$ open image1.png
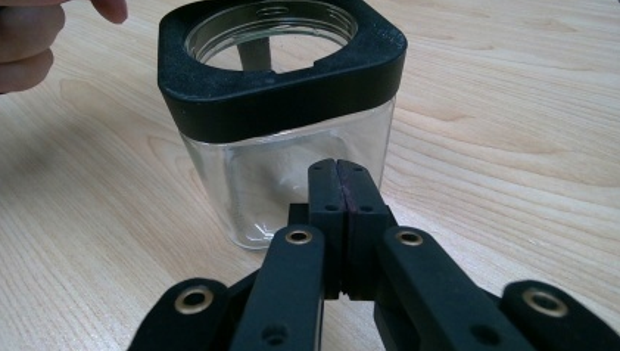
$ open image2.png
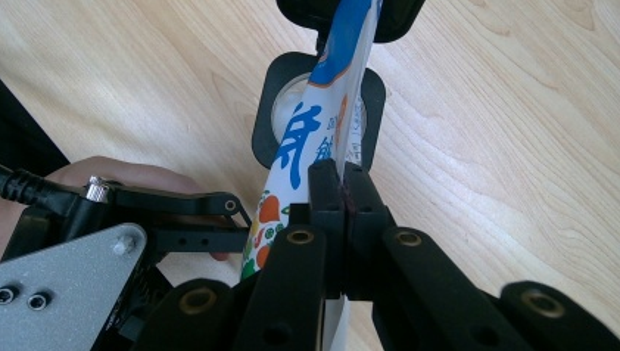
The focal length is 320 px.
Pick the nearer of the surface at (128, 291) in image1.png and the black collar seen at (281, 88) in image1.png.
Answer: black collar seen at (281, 88) in image1.png
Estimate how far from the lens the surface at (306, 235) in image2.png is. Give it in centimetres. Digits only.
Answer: 7.6
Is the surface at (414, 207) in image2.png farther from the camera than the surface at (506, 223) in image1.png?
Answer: yep
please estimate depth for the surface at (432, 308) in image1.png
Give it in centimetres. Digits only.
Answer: 5.2
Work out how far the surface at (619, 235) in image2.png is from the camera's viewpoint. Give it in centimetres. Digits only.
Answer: 28.4
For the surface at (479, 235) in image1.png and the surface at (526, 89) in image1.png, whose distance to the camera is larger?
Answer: surface at (526, 89) in image1.png
